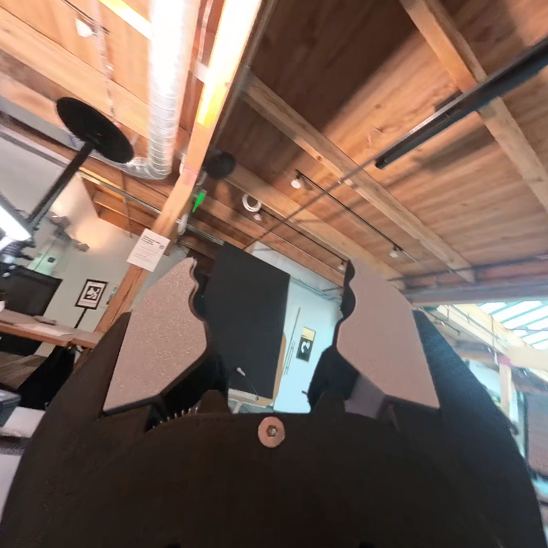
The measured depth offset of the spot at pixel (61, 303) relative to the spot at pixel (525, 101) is 3.14 m.
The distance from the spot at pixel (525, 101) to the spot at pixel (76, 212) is 6.84 m.
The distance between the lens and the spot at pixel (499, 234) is 3.16 m.
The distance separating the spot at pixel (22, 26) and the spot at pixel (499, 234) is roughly 6.17 m.
